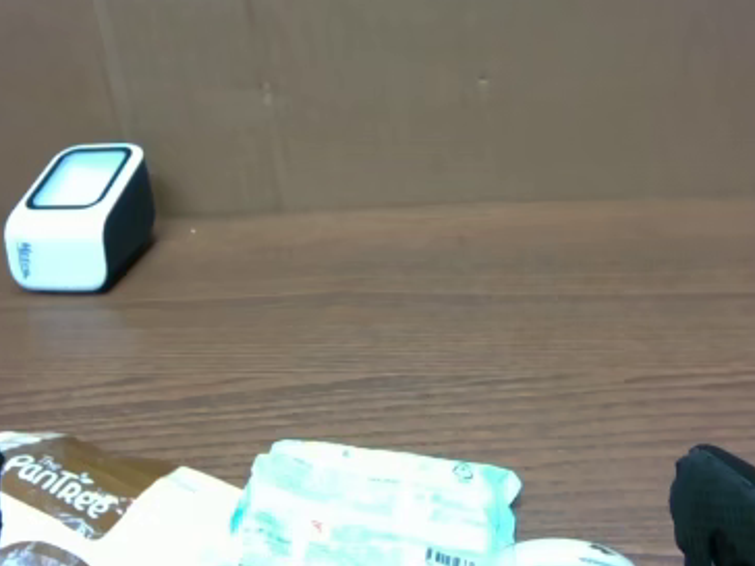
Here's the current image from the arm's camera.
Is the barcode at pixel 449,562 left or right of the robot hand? Right, that's it.
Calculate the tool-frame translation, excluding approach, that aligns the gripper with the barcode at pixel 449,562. It's 0.037 m to the right and 0.156 m down in the gripper's frame.
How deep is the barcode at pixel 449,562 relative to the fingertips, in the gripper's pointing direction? Still 0.114 m.
